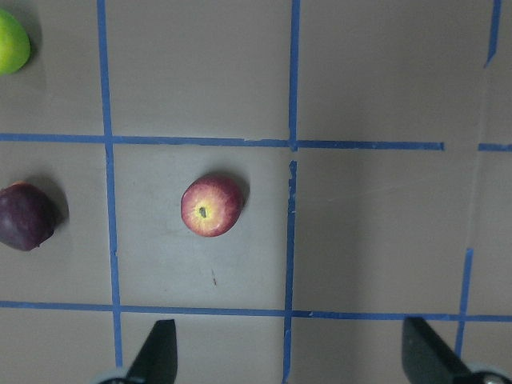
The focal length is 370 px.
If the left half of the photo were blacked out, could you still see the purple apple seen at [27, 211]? No
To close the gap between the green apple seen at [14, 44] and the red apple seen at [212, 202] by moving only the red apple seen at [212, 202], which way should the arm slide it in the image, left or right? Left
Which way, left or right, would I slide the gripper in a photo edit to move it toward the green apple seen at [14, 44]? Left
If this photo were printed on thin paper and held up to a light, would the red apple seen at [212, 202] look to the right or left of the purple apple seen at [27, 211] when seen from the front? Right
